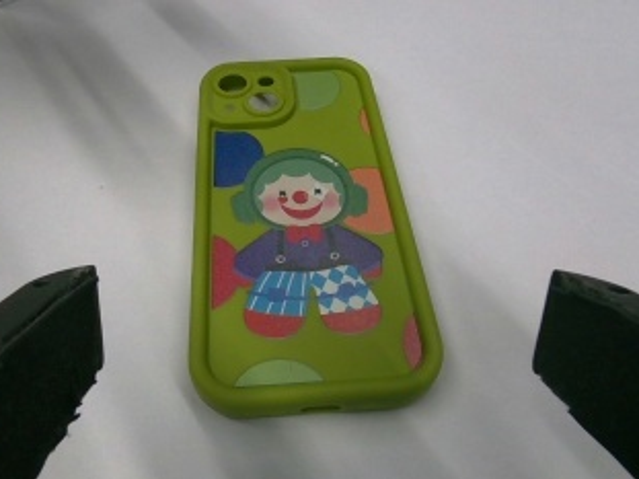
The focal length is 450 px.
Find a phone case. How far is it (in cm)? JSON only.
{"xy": [313, 338], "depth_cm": 13.5}
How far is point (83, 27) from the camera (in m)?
0.239
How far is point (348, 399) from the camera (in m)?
0.127
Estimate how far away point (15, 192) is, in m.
0.181
